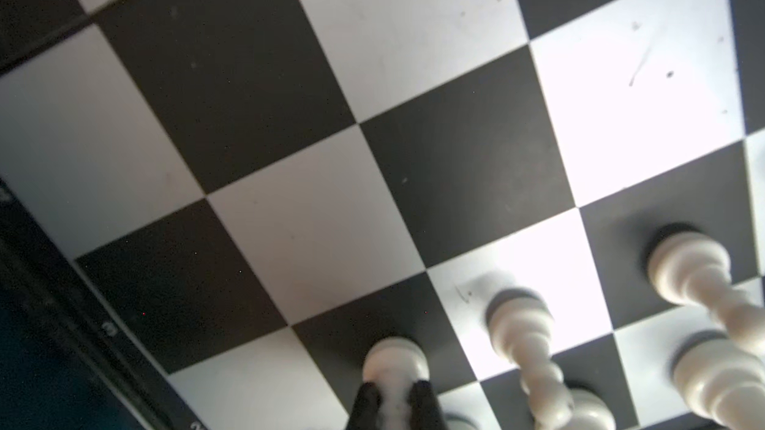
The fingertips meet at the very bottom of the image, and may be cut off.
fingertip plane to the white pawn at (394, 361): 0.6 cm
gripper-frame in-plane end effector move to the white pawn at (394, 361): right: 0.0 cm / up: 0.8 cm
